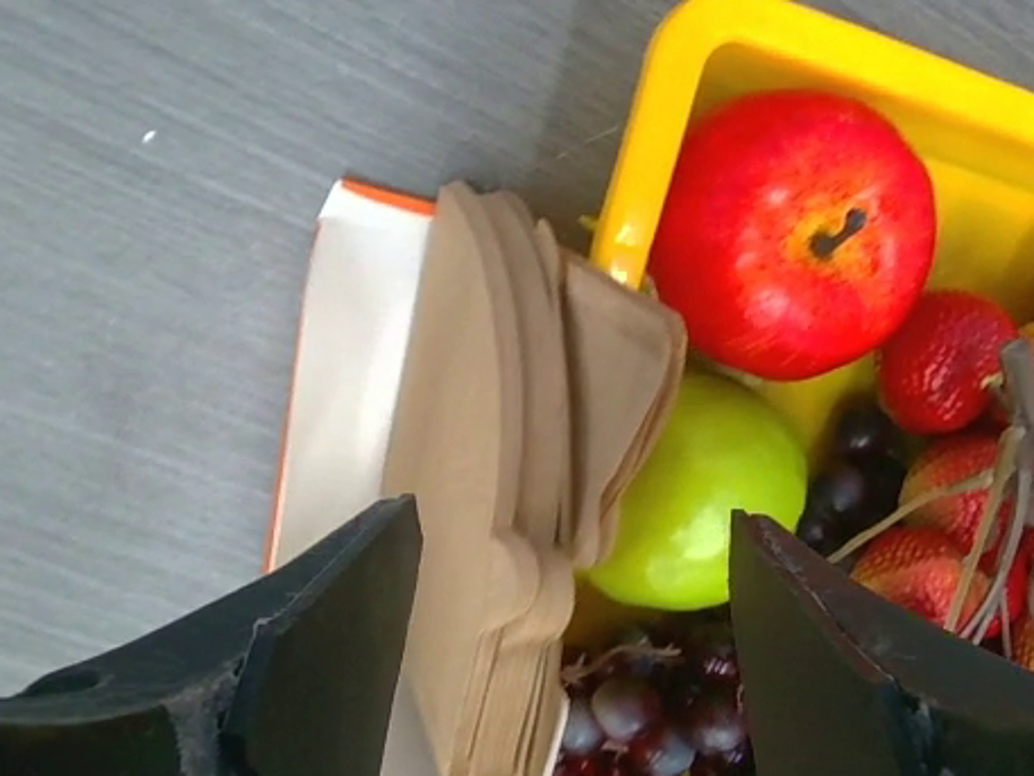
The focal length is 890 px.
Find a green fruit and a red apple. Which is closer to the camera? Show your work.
Green fruit: at (704, 489), depth: about 23.5 cm
Red apple: at (799, 231), depth: about 21.3 cm
Depths: 21.3 < 23.5
Closer: red apple
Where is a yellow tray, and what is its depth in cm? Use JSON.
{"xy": [811, 48], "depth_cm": 20.6}
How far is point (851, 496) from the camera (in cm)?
28.2
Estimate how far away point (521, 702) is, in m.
0.188
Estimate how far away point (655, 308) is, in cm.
17.7
